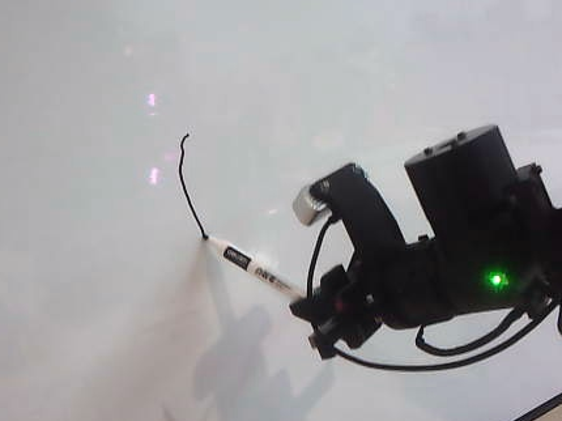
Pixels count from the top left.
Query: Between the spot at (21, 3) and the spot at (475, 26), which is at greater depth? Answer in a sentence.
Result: Comparing how far the spot at (21, 3) and the spot at (475, 26) are from the camera, the farther is the spot at (475, 26).
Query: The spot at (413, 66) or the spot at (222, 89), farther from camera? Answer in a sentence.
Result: Given the spot at (413, 66) and the spot at (222, 89), the farther one from the lens is the spot at (413, 66).
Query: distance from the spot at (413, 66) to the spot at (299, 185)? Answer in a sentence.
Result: Measured in 3D, the distance from the spot at (413, 66) to the spot at (299, 185) is 18.4 centimeters.
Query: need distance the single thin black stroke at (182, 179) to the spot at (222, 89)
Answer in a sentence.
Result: The direct distance between the single thin black stroke at (182, 179) and the spot at (222, 89) works out to 9.2 centimeters.
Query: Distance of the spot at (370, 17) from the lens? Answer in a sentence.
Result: Relative to the camera, the spot at (370, 17) sits at a depth of 61.4 centimeters.
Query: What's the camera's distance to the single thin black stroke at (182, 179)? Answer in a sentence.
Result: The single thin black stroke at (182, 179) sits 54.7 centimeters from the camera.
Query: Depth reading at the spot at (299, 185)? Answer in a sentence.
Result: The depth of the spot at (299, 185) is 60.4 centimeters.
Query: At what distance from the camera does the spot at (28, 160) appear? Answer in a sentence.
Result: The spot at (28, 160) is at a depth of 48.6 centimeters.
